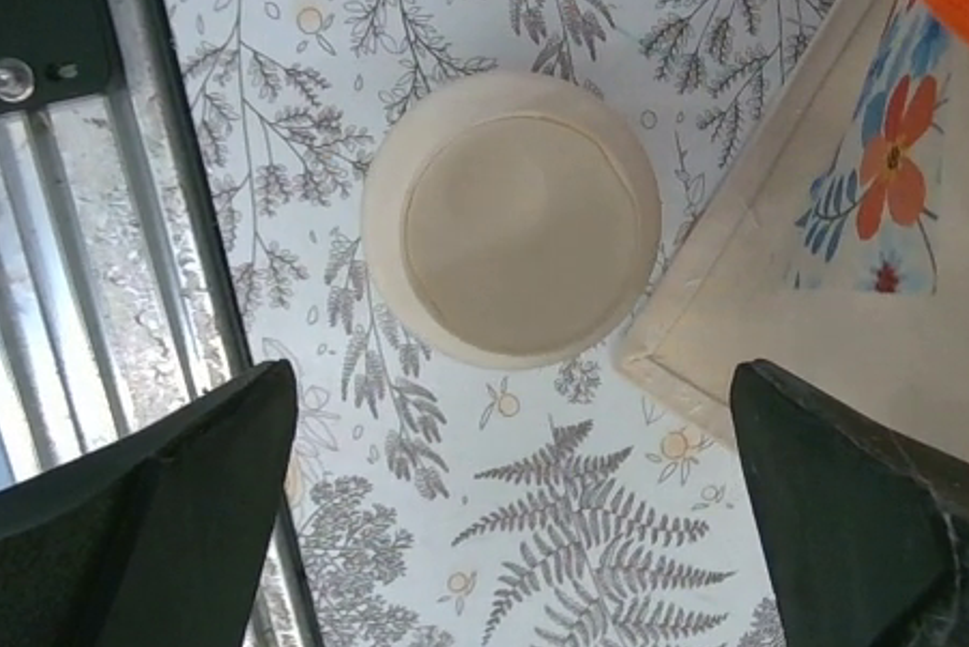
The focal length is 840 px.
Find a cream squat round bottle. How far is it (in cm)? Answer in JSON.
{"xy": [512, 216], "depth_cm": 16.1}
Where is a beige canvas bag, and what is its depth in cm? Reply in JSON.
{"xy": [942, 280], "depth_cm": 16.9}
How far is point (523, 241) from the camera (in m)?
0.162
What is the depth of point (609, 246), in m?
0.163
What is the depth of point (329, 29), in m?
0.304
